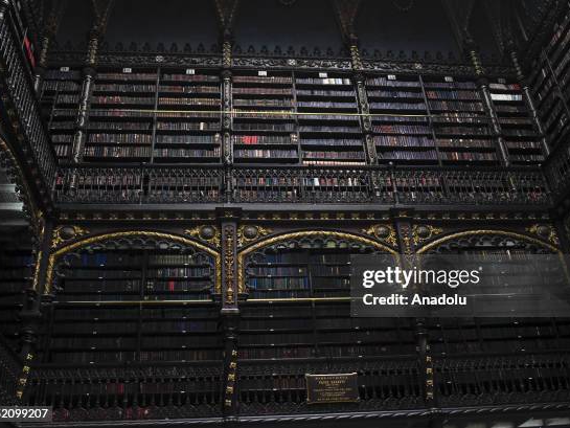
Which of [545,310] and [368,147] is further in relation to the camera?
[368,147]

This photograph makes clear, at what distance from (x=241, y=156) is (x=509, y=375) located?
403 cm

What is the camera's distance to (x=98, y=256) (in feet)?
23.0

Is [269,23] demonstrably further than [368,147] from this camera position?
Yes

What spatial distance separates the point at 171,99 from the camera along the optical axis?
8.18 m

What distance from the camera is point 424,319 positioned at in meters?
6.43

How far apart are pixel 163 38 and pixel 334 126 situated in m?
3.06

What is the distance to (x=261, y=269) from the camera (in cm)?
711

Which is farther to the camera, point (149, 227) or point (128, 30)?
point (128, 30)

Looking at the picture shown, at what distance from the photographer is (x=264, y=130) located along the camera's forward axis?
26.3 feet

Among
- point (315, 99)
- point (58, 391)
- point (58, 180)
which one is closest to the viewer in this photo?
point (58, 391)

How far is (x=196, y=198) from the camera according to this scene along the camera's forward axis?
6.98m

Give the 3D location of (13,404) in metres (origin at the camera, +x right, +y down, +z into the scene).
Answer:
(-2.42, 1.70, 5.48)

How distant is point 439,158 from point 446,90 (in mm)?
1328

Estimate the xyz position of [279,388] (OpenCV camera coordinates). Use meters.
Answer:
(-0.05, 1.74, 6.09)

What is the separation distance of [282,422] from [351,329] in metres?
1.43

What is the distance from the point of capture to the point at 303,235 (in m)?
6.90

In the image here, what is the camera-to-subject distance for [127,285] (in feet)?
22.1

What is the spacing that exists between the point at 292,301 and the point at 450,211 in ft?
7.00

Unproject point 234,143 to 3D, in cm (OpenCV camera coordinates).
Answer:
(-64, -90, 786)

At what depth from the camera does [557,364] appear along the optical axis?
20.9 ft

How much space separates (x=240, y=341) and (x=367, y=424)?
5.34 feet

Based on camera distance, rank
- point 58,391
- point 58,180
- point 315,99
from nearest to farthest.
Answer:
1. point 58,391
2. point 58,180
3. point 315,99
